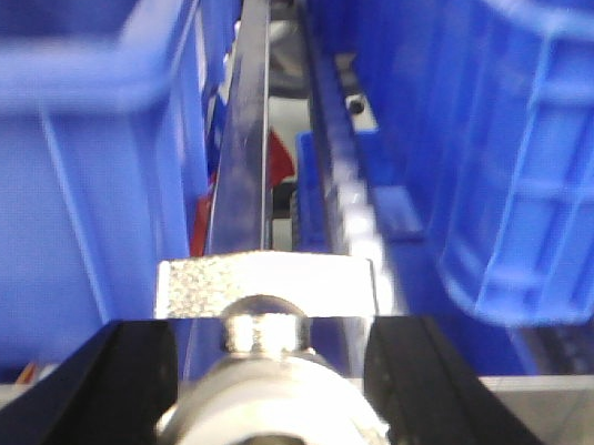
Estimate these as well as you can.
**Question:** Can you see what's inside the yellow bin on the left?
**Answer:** The bin on the left is blue, not yellow.

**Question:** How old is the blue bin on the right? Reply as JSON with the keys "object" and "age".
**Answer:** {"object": "blue bin on the right", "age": "can't tell from the photo"}

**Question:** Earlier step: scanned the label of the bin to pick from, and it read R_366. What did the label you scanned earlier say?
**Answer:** R_366

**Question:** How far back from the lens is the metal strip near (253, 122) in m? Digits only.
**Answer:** 0.457

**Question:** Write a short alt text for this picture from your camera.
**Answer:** A gripper's dark fingers and a shiny metallic object are in front of metal rails running between blue plastic bins.

